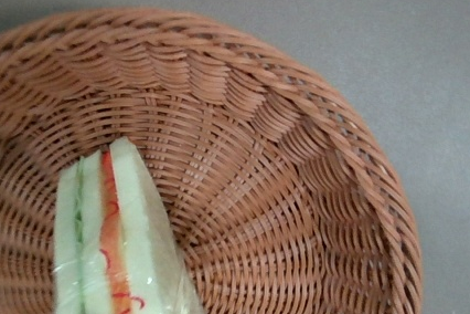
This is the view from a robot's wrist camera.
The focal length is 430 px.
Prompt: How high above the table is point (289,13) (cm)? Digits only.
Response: 0.0

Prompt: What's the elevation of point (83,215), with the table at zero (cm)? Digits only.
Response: 6.0

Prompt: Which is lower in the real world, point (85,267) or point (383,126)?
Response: point (383,126)

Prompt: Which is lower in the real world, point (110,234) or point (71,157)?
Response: point (71,157)

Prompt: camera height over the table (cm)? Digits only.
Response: 25.8

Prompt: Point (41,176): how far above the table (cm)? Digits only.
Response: 1.5

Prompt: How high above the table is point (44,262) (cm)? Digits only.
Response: 1.6

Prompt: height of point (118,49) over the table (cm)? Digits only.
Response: 4.6

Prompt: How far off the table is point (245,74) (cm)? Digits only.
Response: 4.5

